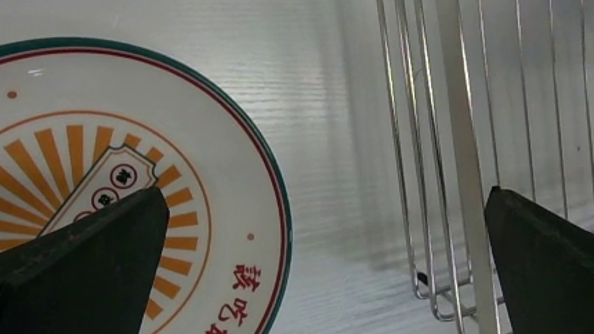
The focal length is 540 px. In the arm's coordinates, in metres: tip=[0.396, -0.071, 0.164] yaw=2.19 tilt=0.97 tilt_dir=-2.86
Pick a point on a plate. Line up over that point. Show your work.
Plate: at (31, 134)
Spot straight below the gripper: (209, 172)
Gap right in the picture ≈ -0.082 m
Gap up in the picture ≈ 0.020 m
Picture right, in the arm's axes = (cos(yaw), sin(yaw)) = (cos(2.19), sin(2.19)) = (-0.580, 0.814)
Picture up, in the arm's axes = (-sin(yaw), cos(yaw)) = (-0.814, -0.580)
Move = gap right · picture right + gap up · picture up = -0.082 · (-0.580, 0.814) + 0.020 · (-0.814, -0.580) = (0.031, -0.078) m
Target = tip + move = (0.396, -0.071) + (0.031, -0.078) = (0.427, -0.149) m
Distance to move = √(0.031² + (-0.078)²) = 0.084 m
Already lined up (within 0.02 m)? 0.084 ≥ 0.02, so no
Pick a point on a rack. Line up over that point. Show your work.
Rack: at (550, 76)
Spot straight below the gripper: (209, 172)
Gap right in the picture ≈ 0.249 m
Gap up in the picture ≈ 0.063 m
Picture right, in the arm's axes = (cos(yaw), sin(yaw)) = (cos(2.19), sin(2.19)) = (-0.580, 0.814)
Picture up, in the arm's axes = (-sin(yaw), cos(yaw)) = (-0.814, -0.580)
Move = gap right · picture right + gap up · picture up = 0.249 · (-0.580, 0.814) + 0.063 · (-0.814, -0.580) = (-0.196, 0.166) m
Target = tip + move = (0.396, -0.071) + (-0.196, 0.166) = (0.200, 0.095) m
Distance to move = √((-0.196)² + 0.166²) = 0.257 m
Already lined up (within 0.02 m)? 0.257 ≥ 0.02, so no
